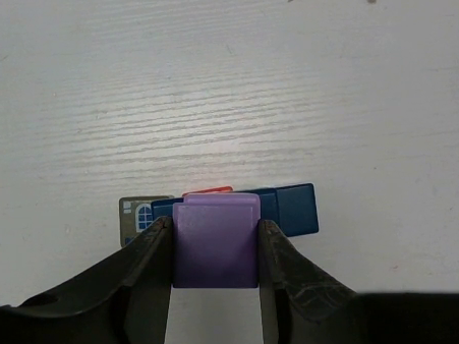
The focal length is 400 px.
What is the Euclidean distance between the dark blue block at pixel column 297, row 209 and the small purple wooden cube at pixel column 216, row 224?
Answer: 10 centimeters.
Is the dark blue block at pixel column 297, row 209 more than 1 centimeter in width? Reply YES or NO.
Answer: YES.
How far does the dark blue block at pixel column 297, row 209 lie from the point of view of this shot?
Answer: 23 centimeters.
